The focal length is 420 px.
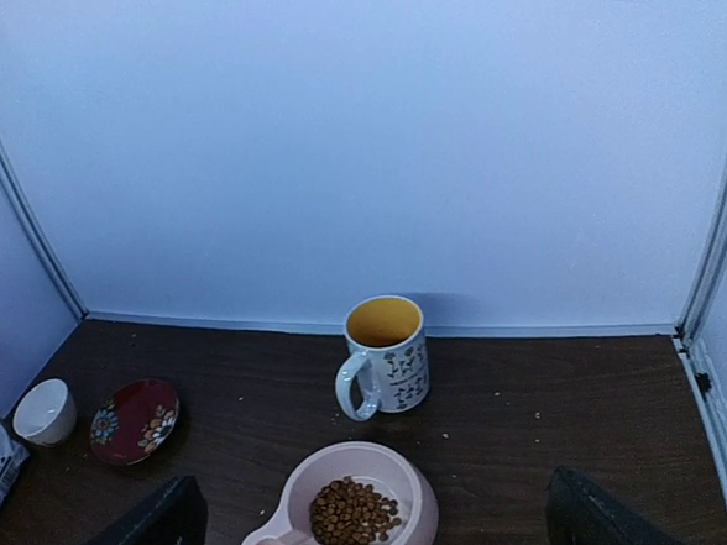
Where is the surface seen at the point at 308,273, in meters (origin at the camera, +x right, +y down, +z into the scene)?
(-0.080, 0.002, 0.612)

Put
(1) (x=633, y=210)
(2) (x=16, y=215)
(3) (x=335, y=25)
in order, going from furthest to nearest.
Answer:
1. (2) (x=16, y=215)
2. (1) (x=633, y=210)
3. (3) (x=335, y=25)

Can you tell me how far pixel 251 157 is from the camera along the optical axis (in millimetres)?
520

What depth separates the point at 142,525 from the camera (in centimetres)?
6.5

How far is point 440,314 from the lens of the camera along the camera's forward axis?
0.60m

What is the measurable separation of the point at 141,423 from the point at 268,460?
0.21m

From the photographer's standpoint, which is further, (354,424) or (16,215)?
(16,215)

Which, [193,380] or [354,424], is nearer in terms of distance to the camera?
[354,424]

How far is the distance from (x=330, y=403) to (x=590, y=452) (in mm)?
324

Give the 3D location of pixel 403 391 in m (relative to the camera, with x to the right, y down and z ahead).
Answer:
(0.045, 0.134, 0.461)

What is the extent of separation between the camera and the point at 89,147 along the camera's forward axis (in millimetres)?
560

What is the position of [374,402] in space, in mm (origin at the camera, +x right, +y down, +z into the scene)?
(12, 149, 468)

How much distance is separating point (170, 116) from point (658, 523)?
2.497 feet

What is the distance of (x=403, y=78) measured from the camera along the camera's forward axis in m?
0.42

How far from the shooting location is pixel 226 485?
0.44 metres

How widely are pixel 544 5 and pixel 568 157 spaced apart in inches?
6.85

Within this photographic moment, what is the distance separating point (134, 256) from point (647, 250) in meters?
0.81

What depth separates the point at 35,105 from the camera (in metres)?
0.53

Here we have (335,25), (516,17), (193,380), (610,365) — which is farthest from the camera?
(193,380)

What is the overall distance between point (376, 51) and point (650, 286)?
473 millimetres

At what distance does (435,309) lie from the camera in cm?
60.0

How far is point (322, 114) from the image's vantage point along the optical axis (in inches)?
18.41

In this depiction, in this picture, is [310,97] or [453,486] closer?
[453,486]
